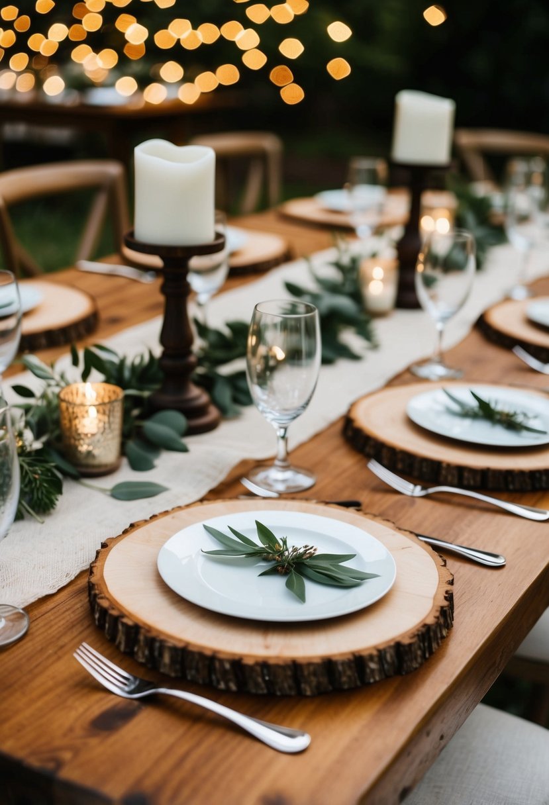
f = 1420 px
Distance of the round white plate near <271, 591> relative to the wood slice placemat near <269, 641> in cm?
Approximately 7 centimeters
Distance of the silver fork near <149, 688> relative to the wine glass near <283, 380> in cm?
Approximately 41 centimeters
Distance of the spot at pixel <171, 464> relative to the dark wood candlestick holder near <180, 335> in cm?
Approximately 17 centimeters
